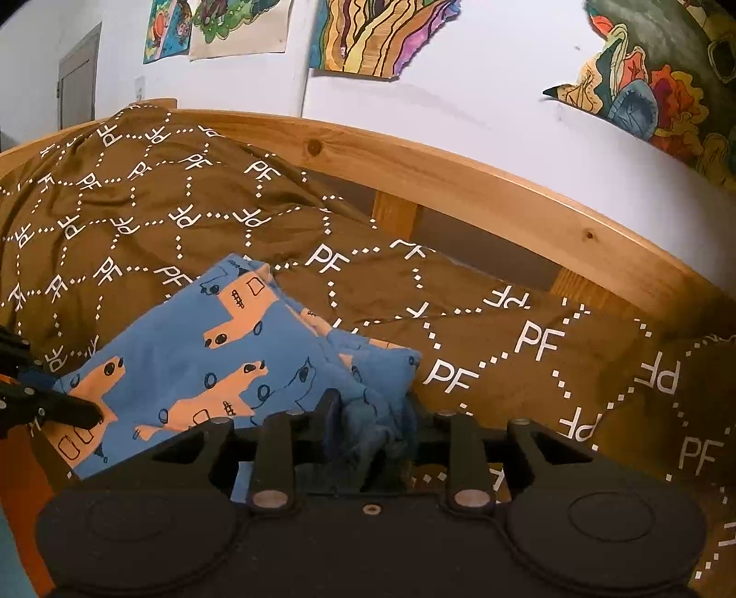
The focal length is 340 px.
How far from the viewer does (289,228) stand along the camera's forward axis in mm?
312

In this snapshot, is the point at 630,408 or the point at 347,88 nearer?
the point at 630,408

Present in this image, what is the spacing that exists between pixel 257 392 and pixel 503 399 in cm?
15.5

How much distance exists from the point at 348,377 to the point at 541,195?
21.8 centimetres

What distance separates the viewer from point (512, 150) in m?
0.29

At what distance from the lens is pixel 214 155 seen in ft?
1.05

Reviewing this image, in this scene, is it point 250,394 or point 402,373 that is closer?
point 402,373

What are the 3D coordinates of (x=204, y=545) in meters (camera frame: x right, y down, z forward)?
(-0.026, 0.035, 0.040)

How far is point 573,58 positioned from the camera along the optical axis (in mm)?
215

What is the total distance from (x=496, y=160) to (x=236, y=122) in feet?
1.05

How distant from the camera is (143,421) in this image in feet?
0.53

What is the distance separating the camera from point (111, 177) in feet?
0.95

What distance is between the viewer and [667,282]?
0.21 meters

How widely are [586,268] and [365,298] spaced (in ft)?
0.63

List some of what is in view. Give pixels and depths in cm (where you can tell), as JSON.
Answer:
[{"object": "grey door", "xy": [76, 94]}, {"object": "wooden bed rail", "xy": [460, 180], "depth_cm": 28.0}]

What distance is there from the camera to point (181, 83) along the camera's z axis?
18.67 inches

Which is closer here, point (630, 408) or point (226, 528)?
point (226, 528)

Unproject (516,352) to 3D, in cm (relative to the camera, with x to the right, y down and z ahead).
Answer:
(10.3, 2.4, 23.2)
